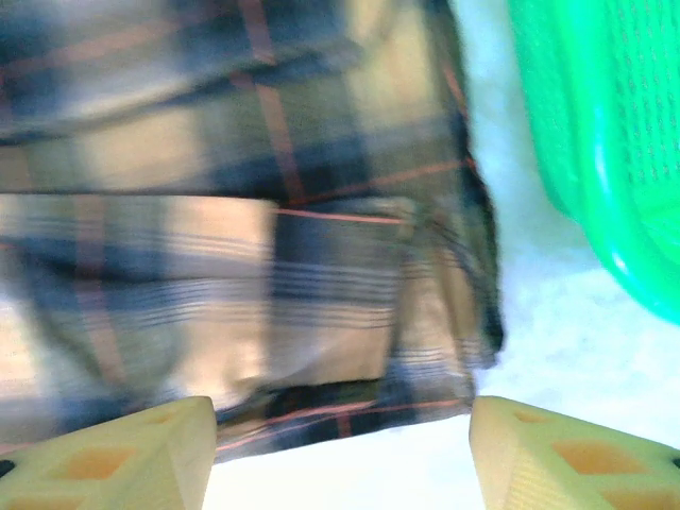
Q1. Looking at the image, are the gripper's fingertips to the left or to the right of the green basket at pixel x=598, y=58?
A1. left

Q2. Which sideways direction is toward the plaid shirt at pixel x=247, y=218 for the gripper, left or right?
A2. left

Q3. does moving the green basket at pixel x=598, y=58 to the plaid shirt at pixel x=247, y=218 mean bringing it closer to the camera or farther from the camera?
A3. farther

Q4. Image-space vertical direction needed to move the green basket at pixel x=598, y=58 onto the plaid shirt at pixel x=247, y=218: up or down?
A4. down

